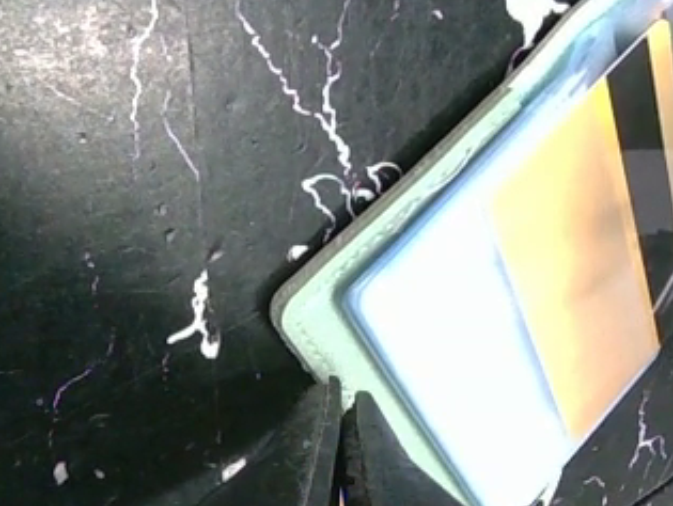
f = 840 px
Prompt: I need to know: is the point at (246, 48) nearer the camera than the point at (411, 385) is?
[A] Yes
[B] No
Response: [A]

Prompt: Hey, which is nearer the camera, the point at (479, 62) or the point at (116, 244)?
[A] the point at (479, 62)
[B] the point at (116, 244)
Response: [B]

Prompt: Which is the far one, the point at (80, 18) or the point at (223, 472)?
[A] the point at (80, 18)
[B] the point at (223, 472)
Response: [B]

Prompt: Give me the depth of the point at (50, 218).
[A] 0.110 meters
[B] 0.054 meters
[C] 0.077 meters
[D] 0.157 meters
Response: [A]

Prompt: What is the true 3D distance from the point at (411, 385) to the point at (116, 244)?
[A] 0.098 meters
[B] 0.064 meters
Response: [B]

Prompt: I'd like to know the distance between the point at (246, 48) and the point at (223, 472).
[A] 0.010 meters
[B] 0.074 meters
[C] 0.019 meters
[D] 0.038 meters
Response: [B]

